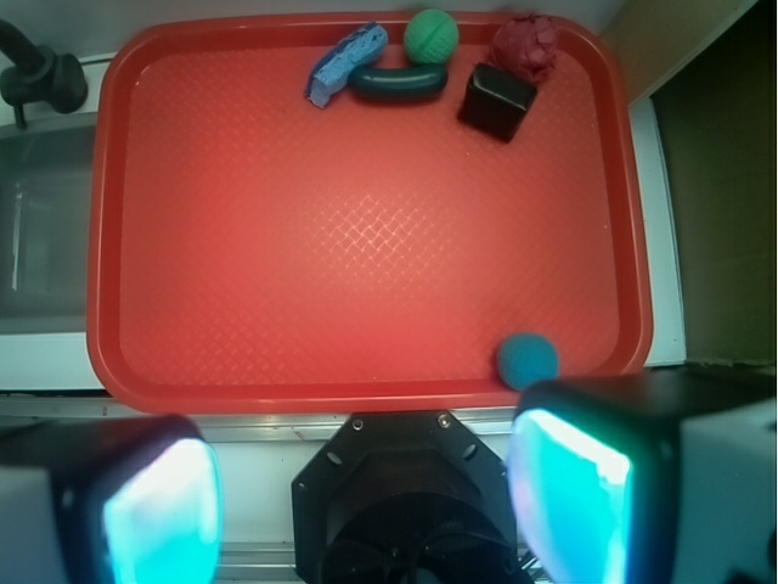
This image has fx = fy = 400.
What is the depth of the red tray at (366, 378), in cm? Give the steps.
Actual span: about 40.8 cm
Edge pixels: (92, 219), (639, 205)
Span in the image = sqrt((639 - 92)^2 + (219 - 205)^2) = 547 px
Distance = focal length * actual span / span in the image = 400 * 40.8 / 547 = 29.8 cm
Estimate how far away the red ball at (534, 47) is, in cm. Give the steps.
Actual span: about 4.7 cm
Edge pixels: (497, 31), (556, 57)
Span in the image = sqrt((556 - 497)^2 + (57 - 31)^2) = 64 px
Distance = focal length * actual span / span in the image = 400 * 4.7 / 64 = 29.4 cm
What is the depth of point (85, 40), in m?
0.303
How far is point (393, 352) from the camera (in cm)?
29.0
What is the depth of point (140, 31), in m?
0.302
